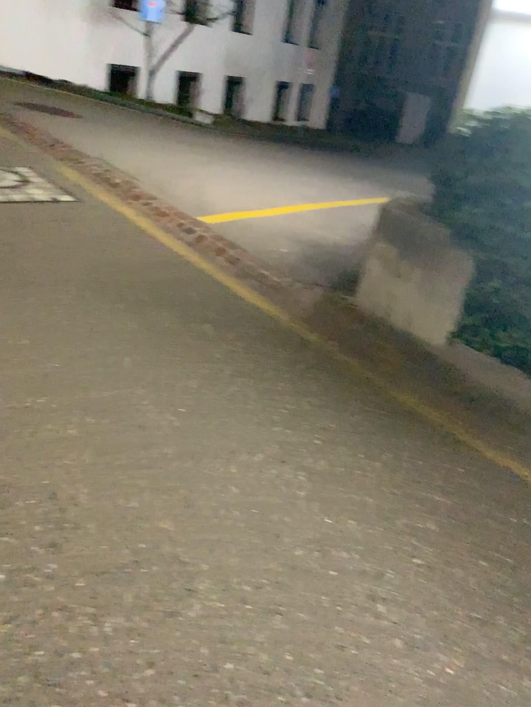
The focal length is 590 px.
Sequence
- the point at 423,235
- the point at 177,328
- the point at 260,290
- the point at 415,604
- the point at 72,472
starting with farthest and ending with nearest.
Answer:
the point at 260,290 → the point at 423,235 → the point at 177,328 → the point at 72,472 → the point at 415,604

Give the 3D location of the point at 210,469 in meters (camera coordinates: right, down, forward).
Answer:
(-0.21, 0.47, 2.23)

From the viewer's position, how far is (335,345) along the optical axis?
345 cm

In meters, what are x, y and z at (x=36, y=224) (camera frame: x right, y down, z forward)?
(-1.65, -0.88, 4.23)

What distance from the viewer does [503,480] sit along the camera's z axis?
254cm

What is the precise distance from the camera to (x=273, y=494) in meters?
2.17

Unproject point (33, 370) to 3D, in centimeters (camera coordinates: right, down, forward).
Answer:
(-102, 11, 258)

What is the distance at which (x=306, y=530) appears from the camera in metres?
2.03

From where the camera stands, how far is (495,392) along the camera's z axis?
10.4ft

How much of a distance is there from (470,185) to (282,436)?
1664mm

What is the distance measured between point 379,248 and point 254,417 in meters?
1.70

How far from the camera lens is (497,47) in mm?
3404

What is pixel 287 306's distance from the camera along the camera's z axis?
12.6 ft

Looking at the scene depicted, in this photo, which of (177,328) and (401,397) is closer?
(401,397)

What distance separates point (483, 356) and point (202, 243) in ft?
7.53

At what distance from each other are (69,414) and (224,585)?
100 cm

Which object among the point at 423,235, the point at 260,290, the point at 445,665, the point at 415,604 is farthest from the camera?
the point at 260,290

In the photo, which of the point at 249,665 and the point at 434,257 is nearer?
the point at 249,665

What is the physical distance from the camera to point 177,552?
5.98 ft

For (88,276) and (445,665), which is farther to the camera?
(88,276)

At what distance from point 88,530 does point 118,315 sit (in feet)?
5.30

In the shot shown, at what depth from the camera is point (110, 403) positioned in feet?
8.11

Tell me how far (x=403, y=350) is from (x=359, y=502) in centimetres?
151
